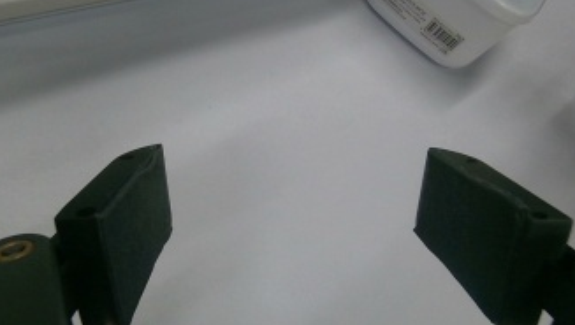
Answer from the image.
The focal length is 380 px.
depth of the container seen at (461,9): 25.4cm.
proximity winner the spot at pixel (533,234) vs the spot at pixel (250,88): The spot at pixel (533,234).
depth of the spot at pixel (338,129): 23.6cm.
